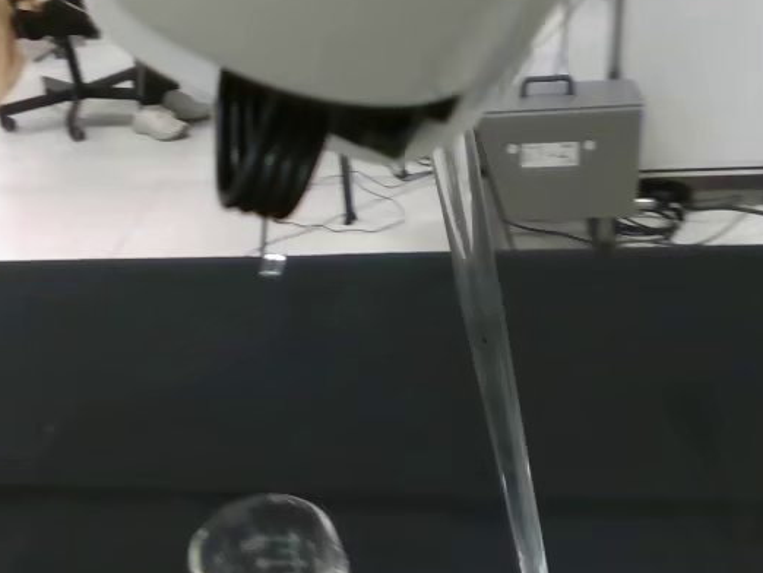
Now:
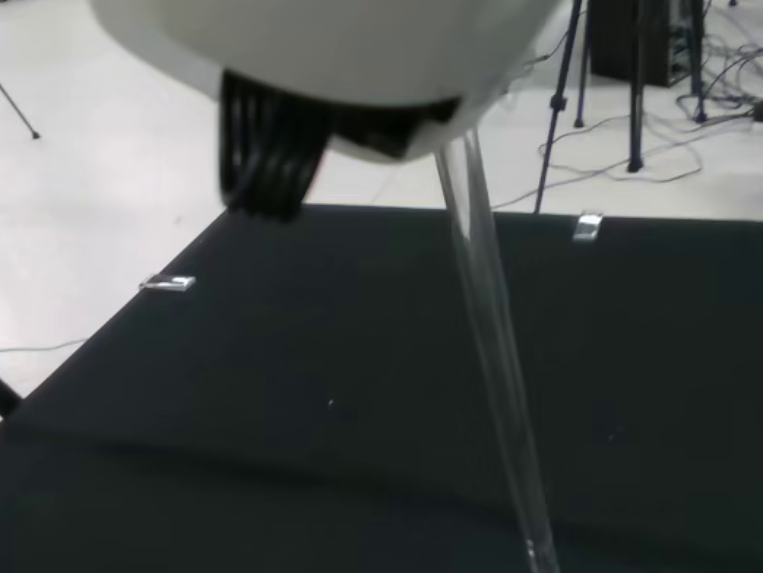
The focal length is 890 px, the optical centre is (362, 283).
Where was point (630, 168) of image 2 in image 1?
[346, 221]
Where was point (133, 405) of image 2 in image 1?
out of view
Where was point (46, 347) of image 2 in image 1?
out of view
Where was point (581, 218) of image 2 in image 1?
[268, 259]
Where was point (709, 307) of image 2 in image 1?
[361, 320]
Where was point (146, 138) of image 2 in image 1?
out of view
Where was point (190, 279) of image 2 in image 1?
out of view
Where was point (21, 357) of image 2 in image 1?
out of view
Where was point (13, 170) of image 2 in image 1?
out of view
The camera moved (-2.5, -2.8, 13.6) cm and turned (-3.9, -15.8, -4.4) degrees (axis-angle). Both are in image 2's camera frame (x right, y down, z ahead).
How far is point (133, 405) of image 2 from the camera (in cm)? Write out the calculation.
In image 1: out of view, so can't triangulate
Depth by eye ≈ 60.7 cm
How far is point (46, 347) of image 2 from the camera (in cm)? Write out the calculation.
In image 1: out of view, so can't triangulate
Depth by eye ≈ 206.8 cm
